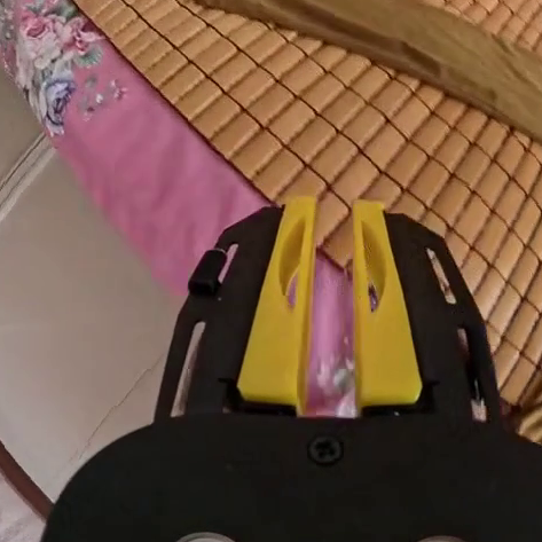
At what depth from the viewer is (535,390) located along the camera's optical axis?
243mm

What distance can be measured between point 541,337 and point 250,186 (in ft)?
1.069

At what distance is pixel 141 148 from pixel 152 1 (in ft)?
0.636

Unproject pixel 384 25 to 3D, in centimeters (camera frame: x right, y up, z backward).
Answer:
(11.6, 26.5, -26.7)

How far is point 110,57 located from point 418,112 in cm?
34.7

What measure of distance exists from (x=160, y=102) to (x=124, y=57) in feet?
0.273

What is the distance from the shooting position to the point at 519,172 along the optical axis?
0.257 m

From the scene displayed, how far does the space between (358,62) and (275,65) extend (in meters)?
0.087

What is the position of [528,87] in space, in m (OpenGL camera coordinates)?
(0.308, 0.210, -0.259)

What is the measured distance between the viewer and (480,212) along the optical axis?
10.18 inches

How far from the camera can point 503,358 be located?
10.04 inches

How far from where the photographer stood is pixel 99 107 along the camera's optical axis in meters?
0.294

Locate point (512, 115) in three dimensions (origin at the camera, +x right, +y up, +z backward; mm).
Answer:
(264, 162, -257)

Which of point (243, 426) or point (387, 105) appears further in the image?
point (387, 105)

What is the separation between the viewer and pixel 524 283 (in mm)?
257

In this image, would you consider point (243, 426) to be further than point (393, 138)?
No

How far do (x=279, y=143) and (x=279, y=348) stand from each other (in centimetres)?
23.9

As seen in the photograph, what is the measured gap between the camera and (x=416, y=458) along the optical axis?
4.9cm

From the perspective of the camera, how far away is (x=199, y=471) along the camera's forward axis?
2.11 inches

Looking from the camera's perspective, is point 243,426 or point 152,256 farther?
point 152,256

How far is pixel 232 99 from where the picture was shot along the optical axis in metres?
0.279
